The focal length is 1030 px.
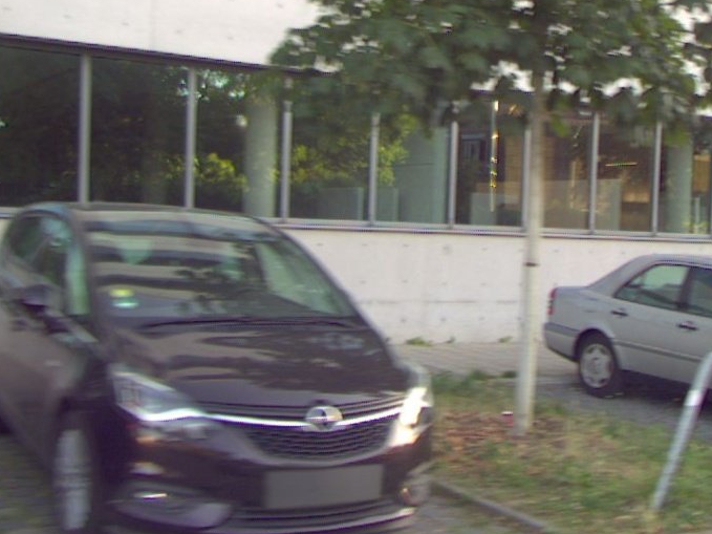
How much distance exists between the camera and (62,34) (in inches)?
429

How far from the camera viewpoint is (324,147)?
759cm

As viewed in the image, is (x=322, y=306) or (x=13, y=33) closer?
(x=322, y=306)

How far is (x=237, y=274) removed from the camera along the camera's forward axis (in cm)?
712

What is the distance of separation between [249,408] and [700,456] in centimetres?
364

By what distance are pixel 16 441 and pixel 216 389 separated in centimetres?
318

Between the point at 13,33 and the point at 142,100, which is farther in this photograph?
the point at 142,100

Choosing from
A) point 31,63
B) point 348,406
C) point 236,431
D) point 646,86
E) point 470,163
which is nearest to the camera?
point 236,431

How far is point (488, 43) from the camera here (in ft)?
21.0

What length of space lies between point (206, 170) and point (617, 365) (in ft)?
84.0

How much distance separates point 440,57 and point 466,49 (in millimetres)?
793

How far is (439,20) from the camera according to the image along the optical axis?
666cm

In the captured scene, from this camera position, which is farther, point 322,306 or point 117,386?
point 322,306

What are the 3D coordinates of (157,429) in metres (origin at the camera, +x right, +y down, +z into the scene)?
(-0.84, 0.66, 4.35)

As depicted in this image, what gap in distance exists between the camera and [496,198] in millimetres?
42741

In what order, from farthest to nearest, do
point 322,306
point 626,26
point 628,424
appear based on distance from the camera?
point 628,424, point 626,26, point 322,306

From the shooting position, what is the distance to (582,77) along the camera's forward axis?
6.72 meters

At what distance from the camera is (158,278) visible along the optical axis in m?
7.84

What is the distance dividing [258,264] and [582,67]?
2.70 meters

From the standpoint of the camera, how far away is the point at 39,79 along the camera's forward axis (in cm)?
1607

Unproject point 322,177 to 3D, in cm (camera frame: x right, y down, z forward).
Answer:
(-111, -283, 3424)

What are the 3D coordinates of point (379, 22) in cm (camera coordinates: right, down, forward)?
(14, -141, 621)

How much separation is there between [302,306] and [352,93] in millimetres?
1896
